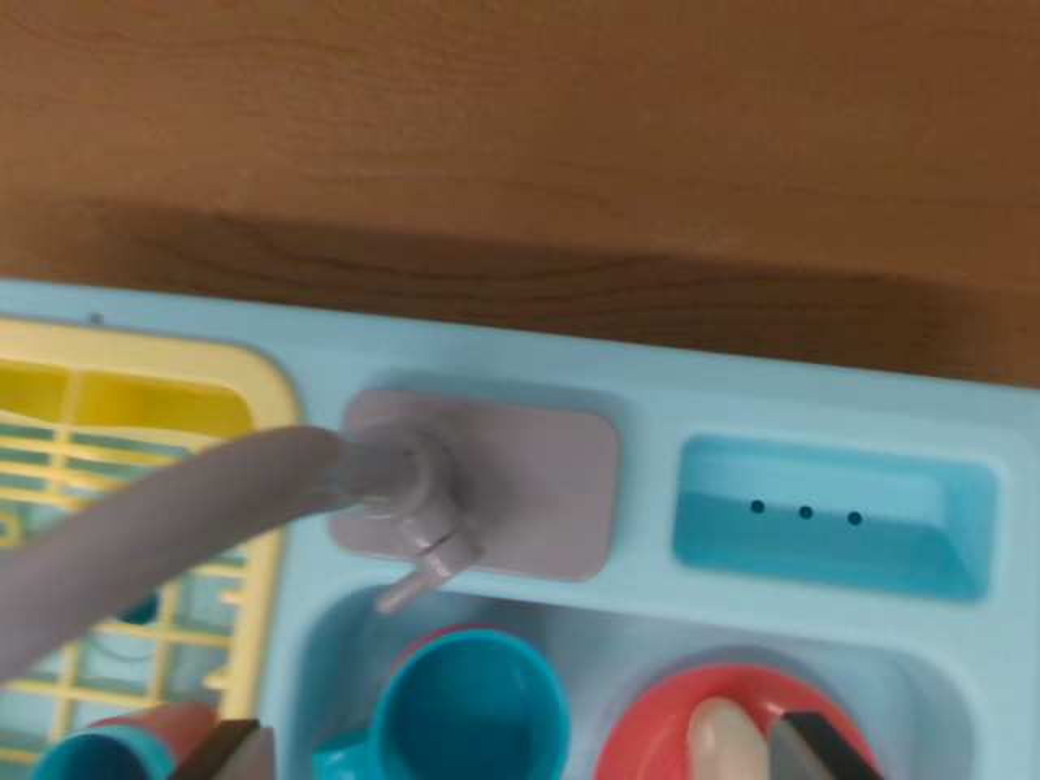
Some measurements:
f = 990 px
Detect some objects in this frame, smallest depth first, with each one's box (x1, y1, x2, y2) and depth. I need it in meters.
- gray toy faucet: [0, 426, 481, 682], 0.144 m
- yellow dish rack: [0, 318, 299, 778], 0.311 m
- blue cup: [312, 629, 569, 780], 0.338 m
- blue toy sink: [0, 283, 1040, 780], 0.339 m
- red plate: [595, 665, 874, 780], 0.344 m

